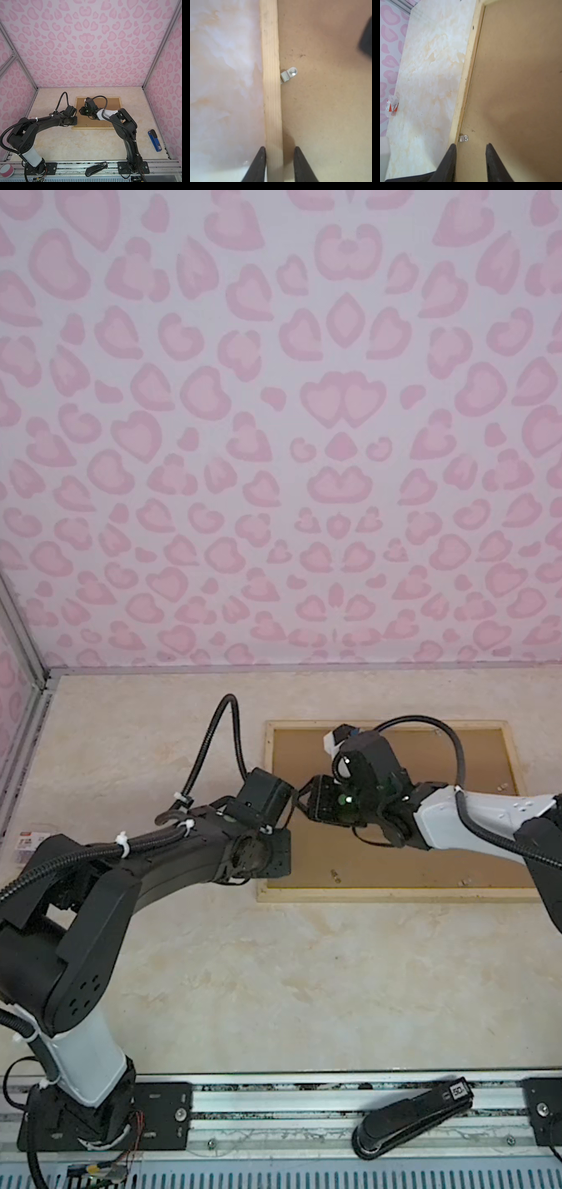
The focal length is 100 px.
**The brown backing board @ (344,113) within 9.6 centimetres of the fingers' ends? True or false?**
True

